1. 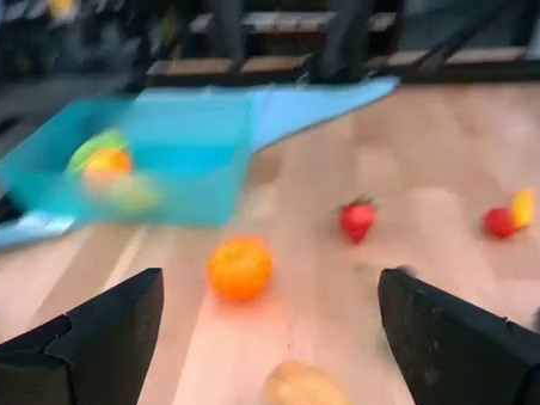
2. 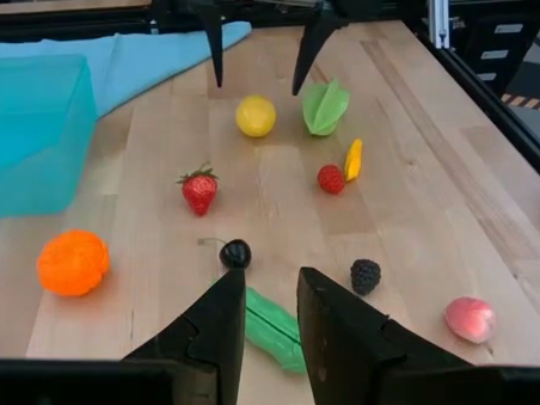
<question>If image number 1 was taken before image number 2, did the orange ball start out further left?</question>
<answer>no</answer>
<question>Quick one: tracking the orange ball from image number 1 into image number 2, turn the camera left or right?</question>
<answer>left</answer>
